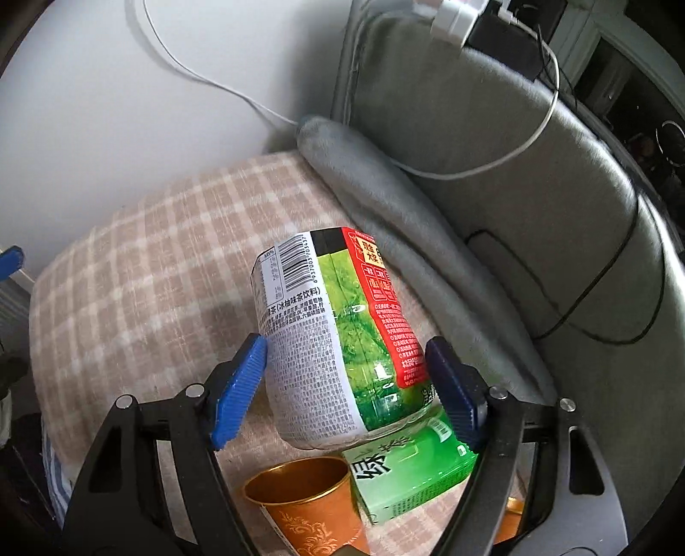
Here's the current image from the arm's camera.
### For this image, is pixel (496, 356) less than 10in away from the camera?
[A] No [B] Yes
B

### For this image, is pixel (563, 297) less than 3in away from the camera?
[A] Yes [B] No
B

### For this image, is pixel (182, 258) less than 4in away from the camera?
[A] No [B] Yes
A

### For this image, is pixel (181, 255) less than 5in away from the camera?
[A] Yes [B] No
B

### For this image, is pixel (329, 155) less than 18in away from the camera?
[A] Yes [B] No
A

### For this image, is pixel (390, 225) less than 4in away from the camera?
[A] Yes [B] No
B

